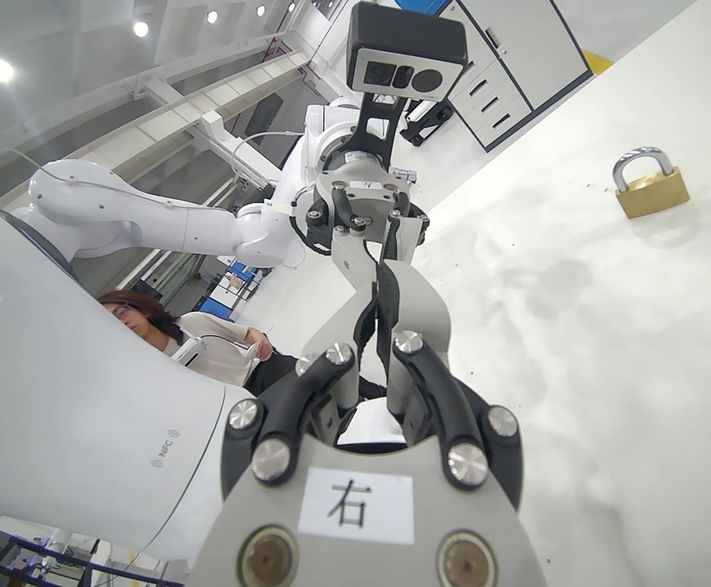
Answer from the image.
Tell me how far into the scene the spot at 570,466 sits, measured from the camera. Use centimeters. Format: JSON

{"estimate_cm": 16.4}

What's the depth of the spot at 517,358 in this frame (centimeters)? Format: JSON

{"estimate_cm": 23.7}

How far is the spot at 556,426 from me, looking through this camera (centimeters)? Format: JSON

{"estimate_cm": 18.5}

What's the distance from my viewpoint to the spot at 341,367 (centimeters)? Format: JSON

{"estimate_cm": 8.2}

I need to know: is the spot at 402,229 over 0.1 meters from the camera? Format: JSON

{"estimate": true}

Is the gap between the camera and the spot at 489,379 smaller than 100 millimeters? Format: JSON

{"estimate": false}

